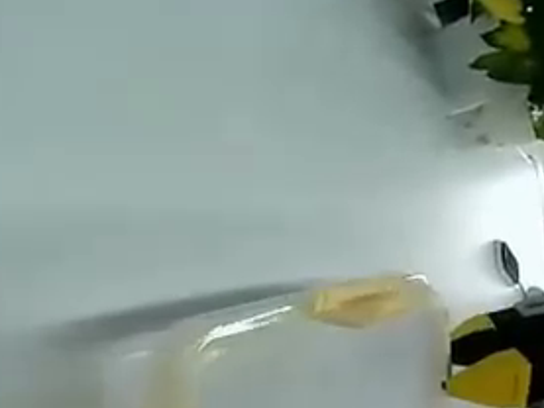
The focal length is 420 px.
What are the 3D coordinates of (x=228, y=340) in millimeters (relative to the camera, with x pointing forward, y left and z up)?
(176, 19, -60)

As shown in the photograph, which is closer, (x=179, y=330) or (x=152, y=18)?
(x=179, y=330)

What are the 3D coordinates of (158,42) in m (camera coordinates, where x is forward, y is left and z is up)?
(0.218, 0.060, 0.095)

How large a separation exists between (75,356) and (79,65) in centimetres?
13.6

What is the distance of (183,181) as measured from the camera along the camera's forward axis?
205 millimetres

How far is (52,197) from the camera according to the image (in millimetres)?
156

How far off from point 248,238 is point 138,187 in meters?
0.068

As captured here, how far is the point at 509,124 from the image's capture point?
0.520 meters

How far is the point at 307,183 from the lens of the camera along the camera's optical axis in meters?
0.273

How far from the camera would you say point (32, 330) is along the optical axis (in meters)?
0.135

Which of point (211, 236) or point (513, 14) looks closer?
point (211, 236)

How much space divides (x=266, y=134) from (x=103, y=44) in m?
0.111

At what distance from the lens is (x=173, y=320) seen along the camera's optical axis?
0.180 meters

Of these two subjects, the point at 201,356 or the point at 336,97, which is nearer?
the point at 201,356

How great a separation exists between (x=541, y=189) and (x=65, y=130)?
4.717 ft

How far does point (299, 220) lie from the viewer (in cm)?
25.8

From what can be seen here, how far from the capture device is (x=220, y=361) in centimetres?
17.0

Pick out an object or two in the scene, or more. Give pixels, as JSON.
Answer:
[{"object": "clear container", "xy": [281, 407]}]
